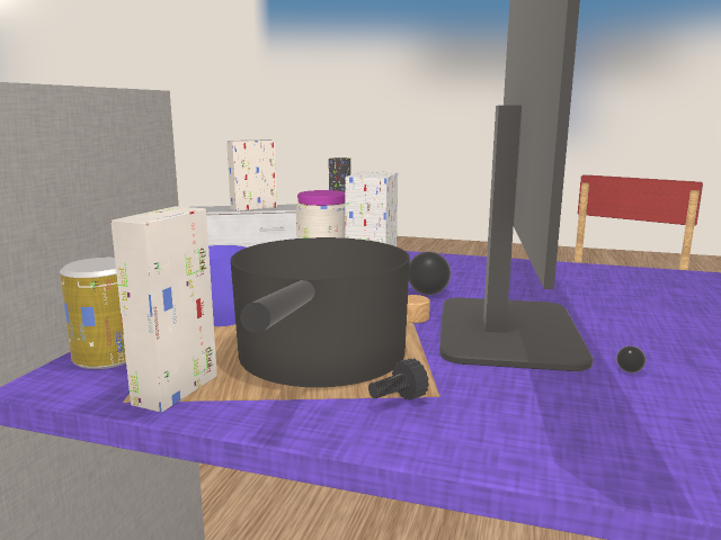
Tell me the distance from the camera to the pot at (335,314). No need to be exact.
The pot at (335,314) has a depth from the camera of 59 centimeters.
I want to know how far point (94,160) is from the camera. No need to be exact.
In this image, the depth of point (94,160) is roughly 108 centimeters.
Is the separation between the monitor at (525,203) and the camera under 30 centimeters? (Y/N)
N.
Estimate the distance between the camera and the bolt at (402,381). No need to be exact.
The distance between the lens and the bolt at (402,381) is 57 centimeters.
